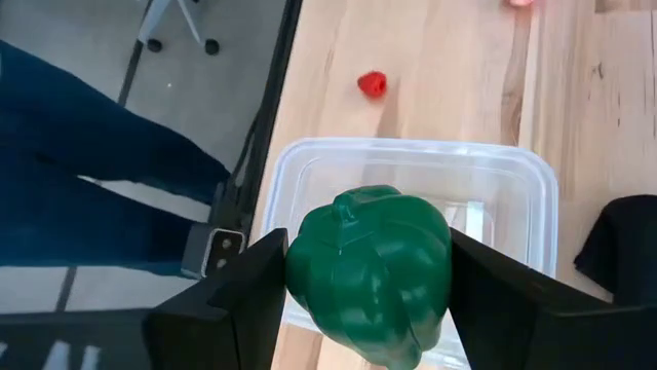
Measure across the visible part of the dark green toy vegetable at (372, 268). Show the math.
Real span ≈ 4.4 cm
Edge pixels: (299, 233), (447, 305)
Span in pixels = √((447 − 299)² + (305 − 233)²) = 165 px
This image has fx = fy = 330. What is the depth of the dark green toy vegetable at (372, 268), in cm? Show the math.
Depth = focal length × real span ÷ span in pixels = 330 × 4.4 ÷ 165 = 8.8 cm
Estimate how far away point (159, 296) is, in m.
1.30
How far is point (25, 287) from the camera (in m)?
1.58
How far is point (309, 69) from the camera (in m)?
0.34
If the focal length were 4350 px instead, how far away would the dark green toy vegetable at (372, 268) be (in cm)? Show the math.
Depth = focal length × real span ÷ span in pixels = 4350 × 4.4 ÷ 165 = 116.0 cm
